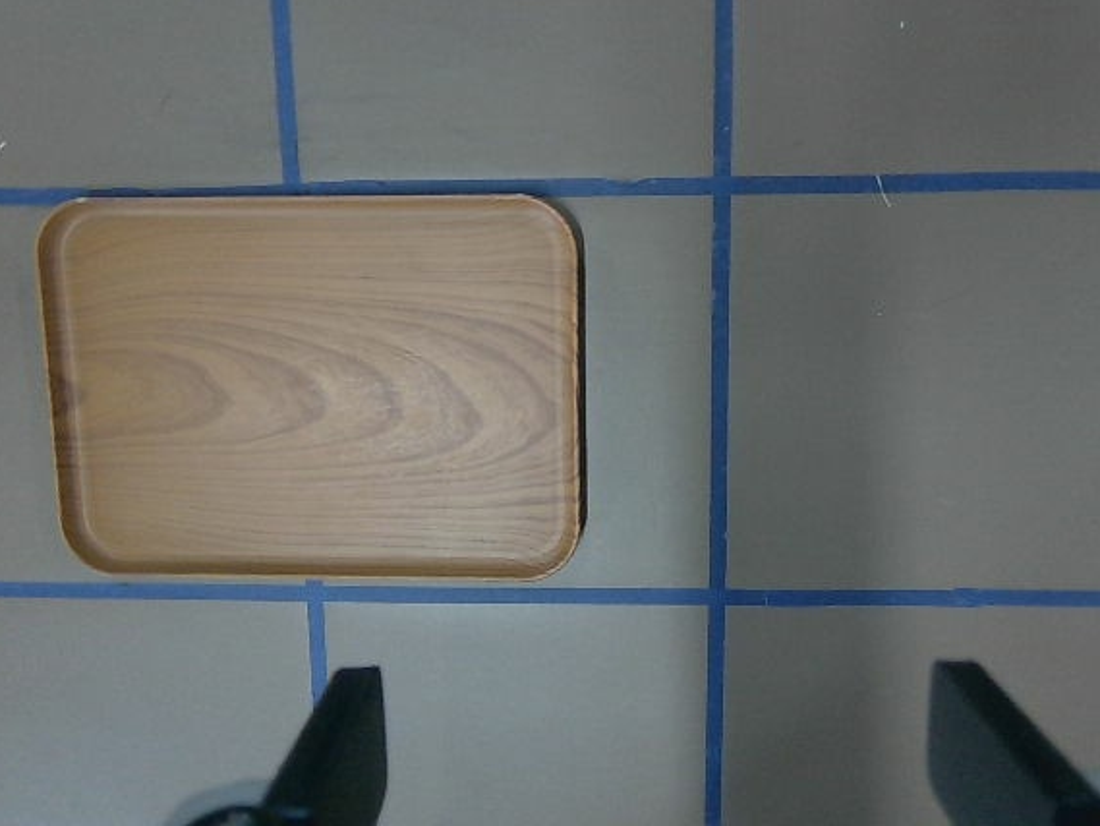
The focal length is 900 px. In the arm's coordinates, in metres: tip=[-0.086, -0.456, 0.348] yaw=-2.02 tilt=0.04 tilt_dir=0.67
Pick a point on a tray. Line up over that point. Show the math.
Tray: at (308, 385)
Where the gripper would land: (628, 403)
Gap right in the picture ≈ -0.187 m
Gap up in the picture ≈ 0.014 m
Picture right, in the arm's axes = (cos(yaw), sin(yaw)) = (cos(-2.02), sin(-2.02)) = (-0.434, -0.901)
Picture up, in the arm's axes = (-sin(yaw), cos(yaw)) = (0.901, -0.434)
Move = gap right · picture right + gap up · picture up = -0.187 · (-0.434, -0.901) + 0.014 · (0.901, -0.434) = (0.094, 0.162) m
Goal = tip + move = (-0.086, -0.456) + (0.094, 0.162) = (0.008, -0.294) m
Length of the move = √(0.094² + 0.162²) = 0.187 m
Lined up already (within 0.02 m)? 0.187 ≥ 0.02, so no
